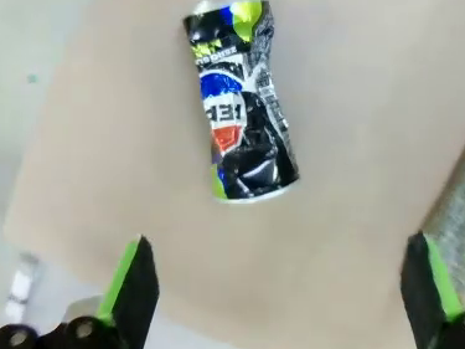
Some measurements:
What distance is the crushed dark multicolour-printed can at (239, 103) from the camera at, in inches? The camera is 9.5 in from the crushed dark multicolour-printed can at (239, 103).
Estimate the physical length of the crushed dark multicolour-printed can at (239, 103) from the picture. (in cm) Maybe 10.7 cm.
